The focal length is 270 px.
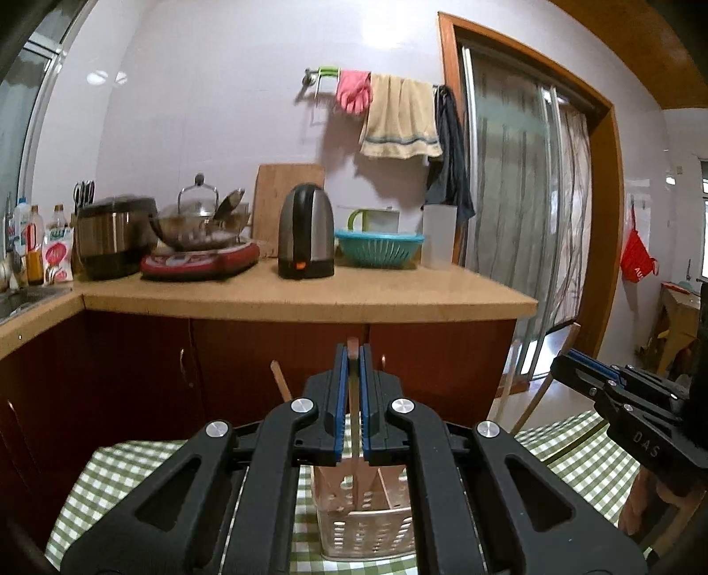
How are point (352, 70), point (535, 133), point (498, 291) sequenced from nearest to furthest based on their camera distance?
point (498, 291)
point (352, 70)
point (535, 133)

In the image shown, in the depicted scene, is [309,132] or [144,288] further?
[309,132]

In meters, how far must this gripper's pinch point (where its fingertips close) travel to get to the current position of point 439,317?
0.428

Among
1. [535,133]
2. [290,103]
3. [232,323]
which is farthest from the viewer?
[535,133]

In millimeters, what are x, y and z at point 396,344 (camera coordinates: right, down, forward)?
(88, 120, 544)

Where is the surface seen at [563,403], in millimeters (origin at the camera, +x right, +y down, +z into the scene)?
(1355, 760, 1240)

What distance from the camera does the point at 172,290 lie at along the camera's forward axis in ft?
1.690

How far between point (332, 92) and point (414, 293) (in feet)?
2.856

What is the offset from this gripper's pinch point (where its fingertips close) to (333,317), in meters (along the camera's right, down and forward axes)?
(-0.036, 0.024, 0.369)

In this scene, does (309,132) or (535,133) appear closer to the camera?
(309,132)

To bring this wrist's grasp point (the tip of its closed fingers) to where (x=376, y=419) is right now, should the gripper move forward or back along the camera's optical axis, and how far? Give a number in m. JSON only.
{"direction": "back", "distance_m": 0.057}

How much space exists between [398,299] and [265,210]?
25.68 inches

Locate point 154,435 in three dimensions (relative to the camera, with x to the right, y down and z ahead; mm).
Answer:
(-581, 439, 545)

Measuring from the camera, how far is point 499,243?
140.4 centimetres

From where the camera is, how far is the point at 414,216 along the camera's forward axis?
1.056m

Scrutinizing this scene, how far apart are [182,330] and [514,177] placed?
1.723 metres

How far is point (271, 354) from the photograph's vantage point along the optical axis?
0.522m

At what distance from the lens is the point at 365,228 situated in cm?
86.1

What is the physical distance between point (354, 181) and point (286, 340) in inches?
28.16

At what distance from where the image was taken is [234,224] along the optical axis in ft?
2.317

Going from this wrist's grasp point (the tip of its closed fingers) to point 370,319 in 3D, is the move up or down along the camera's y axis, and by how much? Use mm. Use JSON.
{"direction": "down", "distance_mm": 28}

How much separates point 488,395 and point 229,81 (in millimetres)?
1479

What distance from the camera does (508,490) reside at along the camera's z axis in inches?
1.57

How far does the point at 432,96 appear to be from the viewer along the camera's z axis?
0.870m

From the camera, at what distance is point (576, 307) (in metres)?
1.639

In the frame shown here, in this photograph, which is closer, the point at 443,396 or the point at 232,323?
the point at 232,323

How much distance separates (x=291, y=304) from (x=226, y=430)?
434 millimetres
